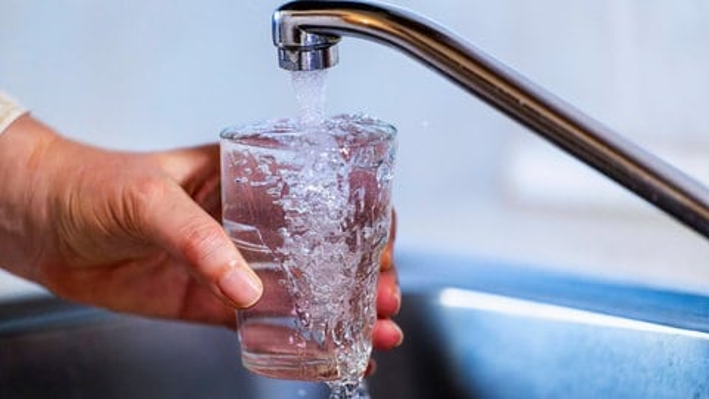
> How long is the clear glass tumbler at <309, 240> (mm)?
103 mm
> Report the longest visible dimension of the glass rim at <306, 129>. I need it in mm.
73 mm
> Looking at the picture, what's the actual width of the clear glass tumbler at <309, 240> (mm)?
65 mm
